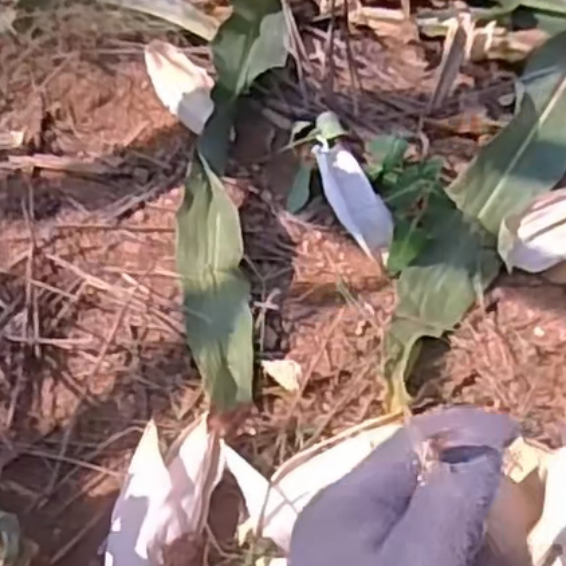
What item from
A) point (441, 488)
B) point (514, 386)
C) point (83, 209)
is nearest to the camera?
point (441, 488)

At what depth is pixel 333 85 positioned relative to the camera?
1108 mm

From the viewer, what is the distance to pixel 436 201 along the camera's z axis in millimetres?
989

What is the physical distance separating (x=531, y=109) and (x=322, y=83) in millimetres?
262

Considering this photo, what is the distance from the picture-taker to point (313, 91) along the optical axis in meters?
1.088

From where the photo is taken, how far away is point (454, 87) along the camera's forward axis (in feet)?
3.876

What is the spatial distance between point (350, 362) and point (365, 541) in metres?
0.589

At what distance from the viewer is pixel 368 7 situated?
127.8cm

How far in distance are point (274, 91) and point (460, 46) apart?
255 millimetres

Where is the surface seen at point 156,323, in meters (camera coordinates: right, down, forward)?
(-0.133, 0.043, 0.877)

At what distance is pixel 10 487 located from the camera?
0.747m

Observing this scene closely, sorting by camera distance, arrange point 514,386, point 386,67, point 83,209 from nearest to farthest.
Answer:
point 514,386
point 83,209
point 386,67

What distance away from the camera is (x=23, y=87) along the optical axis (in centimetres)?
106.8

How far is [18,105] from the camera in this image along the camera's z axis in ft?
3.490

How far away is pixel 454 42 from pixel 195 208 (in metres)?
0.428

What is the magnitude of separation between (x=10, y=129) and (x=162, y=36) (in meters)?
0.247

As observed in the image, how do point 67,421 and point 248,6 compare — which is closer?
point 67,421

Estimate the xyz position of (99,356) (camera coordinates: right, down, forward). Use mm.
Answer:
(-184, 73, 839)

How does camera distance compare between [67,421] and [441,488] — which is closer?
[441,488]

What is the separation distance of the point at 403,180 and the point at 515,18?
482 mm

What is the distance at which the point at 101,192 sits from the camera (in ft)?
3.320

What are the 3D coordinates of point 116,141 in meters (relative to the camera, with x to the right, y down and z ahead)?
(-0.207, -0.174, 1.048)
